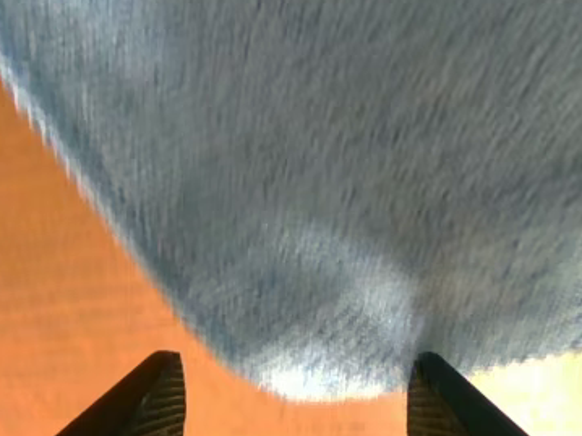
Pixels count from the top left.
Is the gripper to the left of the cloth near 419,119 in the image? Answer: yes
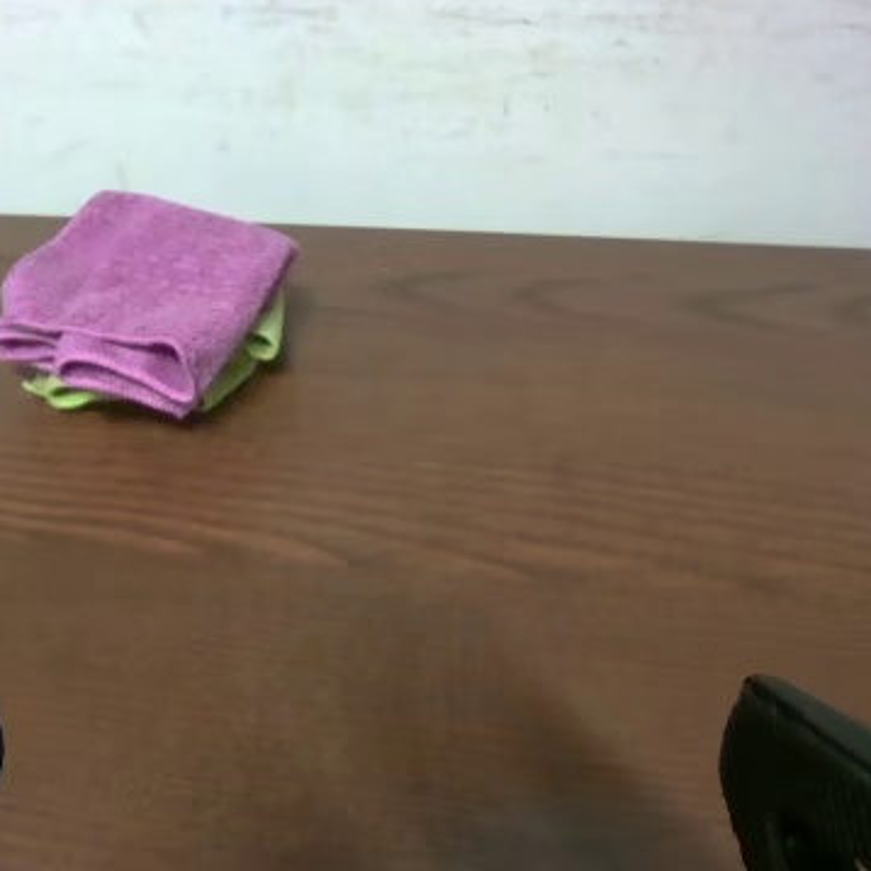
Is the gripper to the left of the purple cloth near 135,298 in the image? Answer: no
